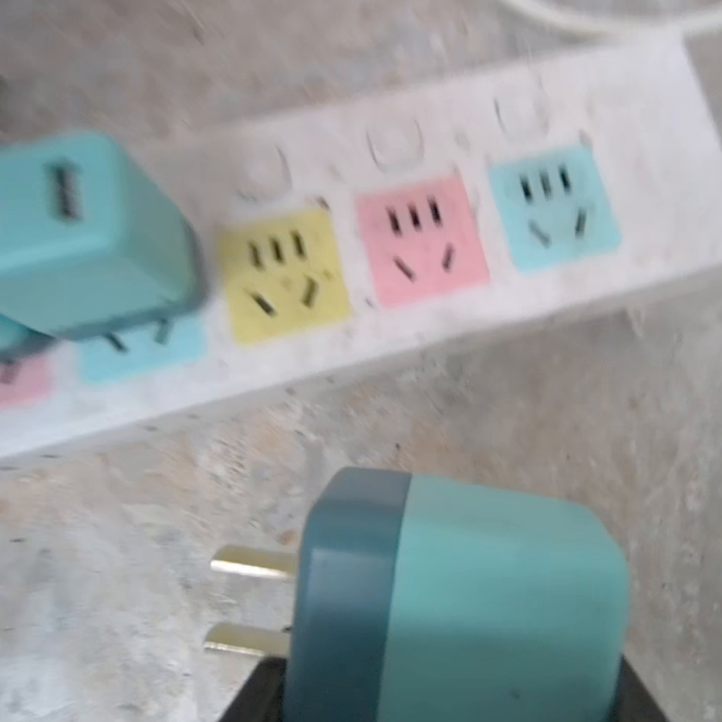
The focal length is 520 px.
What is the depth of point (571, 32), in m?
0.216
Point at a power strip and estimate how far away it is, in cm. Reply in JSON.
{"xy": [557, 164], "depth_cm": 16.9}
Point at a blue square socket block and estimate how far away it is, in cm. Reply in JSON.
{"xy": [59, 238], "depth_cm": 11.2}
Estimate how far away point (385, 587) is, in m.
0.071
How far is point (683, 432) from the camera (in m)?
0.187
